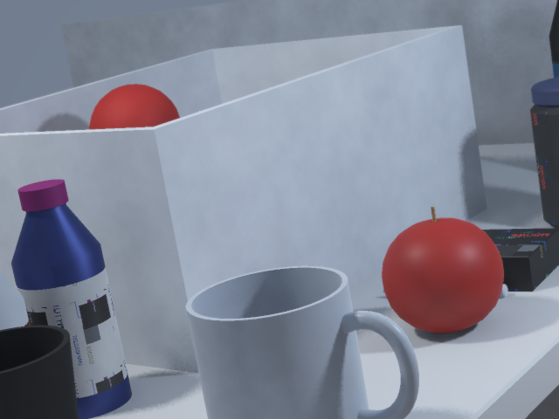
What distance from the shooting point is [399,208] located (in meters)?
1.02

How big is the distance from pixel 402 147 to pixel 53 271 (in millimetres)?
364

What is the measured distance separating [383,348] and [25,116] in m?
0.43

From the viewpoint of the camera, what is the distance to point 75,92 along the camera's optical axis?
3.720ft

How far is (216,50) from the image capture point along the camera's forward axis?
1.27m

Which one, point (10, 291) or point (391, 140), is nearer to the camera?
point (10, 291)

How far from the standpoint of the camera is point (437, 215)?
107.1 centimetres

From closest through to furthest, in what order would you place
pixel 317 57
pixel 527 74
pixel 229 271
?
pixel 229 271 < pixel 317 57 < pixel 527 74

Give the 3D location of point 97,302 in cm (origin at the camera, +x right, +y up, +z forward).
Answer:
(-11.6, -5.9, 78.8)

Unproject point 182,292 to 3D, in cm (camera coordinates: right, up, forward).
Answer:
(-6.5, -5.6, 83.0)

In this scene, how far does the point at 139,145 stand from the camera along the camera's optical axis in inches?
32.08

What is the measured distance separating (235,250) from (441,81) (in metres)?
0.30

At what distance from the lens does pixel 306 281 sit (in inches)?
27.71

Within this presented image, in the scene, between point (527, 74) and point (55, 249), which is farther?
point (527, 74)

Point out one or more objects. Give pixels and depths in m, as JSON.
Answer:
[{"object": "bottle", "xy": [71, 294], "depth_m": 0.777}]

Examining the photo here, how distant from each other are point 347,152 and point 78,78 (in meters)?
0.91

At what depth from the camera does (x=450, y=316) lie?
80.5cm

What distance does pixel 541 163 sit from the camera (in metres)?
1.02
